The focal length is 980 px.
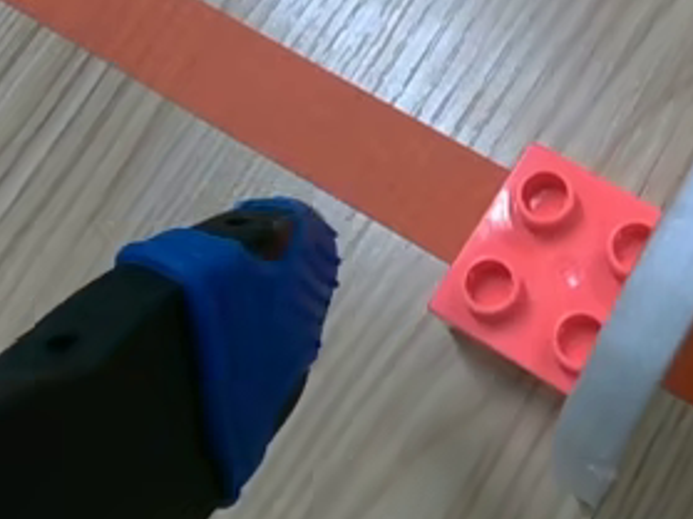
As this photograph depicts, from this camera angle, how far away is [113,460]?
87mm

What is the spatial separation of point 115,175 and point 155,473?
107 mm

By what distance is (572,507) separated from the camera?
0.156m

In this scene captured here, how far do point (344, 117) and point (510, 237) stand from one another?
0.157 feet

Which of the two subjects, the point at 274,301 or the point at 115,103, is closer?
the point at 274,301

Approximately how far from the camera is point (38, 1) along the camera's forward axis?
20.6 cm

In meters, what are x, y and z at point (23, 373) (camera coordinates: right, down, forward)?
(-0.025, 0.009, 0.083)

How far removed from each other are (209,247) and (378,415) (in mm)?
75

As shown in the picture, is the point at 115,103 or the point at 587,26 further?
the point at 115,103

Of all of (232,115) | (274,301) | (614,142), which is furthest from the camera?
(232,115)

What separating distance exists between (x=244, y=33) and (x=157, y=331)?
11.2cm

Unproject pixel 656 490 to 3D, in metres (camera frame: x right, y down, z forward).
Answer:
(0.050, 0.037, 0.153)

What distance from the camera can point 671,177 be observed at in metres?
0.163

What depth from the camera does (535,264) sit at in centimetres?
14.6

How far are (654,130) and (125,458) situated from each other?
113mm

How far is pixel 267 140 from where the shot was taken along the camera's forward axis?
0.185 m

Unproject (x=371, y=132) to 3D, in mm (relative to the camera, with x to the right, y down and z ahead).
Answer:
(5, -23, 180)

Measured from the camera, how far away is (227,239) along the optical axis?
0.105 metres

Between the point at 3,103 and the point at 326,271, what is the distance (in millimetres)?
107

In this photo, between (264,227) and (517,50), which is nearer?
(264,227)

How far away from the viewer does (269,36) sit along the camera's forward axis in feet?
0.624

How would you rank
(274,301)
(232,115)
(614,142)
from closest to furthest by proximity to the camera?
1. (274,301)
2. (614,142)
3. (232,115)

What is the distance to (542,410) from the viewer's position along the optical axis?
0.161 metres
